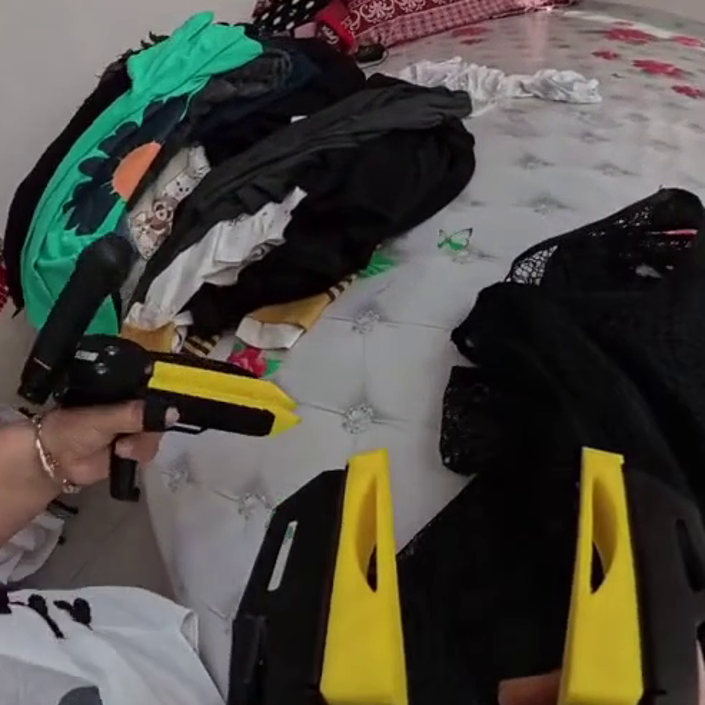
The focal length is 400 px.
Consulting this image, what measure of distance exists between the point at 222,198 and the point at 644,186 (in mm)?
637

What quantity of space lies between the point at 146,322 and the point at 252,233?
20.2 centimetres

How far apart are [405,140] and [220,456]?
21.57 inches

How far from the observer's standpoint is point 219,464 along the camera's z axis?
0.47 meters

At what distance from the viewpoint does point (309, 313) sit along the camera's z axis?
0.53 m

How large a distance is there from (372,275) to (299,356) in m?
0.15

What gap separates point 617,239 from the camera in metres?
0.39

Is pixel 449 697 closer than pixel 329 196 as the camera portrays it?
Yes

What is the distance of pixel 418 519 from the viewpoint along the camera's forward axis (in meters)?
0.33

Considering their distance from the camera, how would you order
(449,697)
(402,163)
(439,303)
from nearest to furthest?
1. (449,697)
2. (439,303)
3. (402,163)

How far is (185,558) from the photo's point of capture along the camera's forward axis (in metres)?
0.41

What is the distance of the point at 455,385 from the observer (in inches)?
15.31

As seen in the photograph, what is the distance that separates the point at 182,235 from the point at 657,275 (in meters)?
0.68

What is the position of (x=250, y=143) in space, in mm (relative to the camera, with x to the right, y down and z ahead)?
(-220, -424, 792)

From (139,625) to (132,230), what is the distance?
0.70 m

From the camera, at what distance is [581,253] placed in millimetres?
398

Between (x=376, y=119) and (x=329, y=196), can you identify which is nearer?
(x=329, y=196)

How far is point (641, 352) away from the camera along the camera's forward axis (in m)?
0.30

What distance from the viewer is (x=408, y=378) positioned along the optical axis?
1.406 feet

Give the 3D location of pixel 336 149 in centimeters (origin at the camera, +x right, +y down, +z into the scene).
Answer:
(-3.8, -32.0, 62.2)

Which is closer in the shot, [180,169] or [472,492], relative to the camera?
[472,492]

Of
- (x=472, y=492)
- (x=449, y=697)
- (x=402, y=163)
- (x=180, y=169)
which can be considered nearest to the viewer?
(x=449, y=697)

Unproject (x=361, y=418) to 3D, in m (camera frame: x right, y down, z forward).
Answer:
(0.008, 0.067, 0.421)
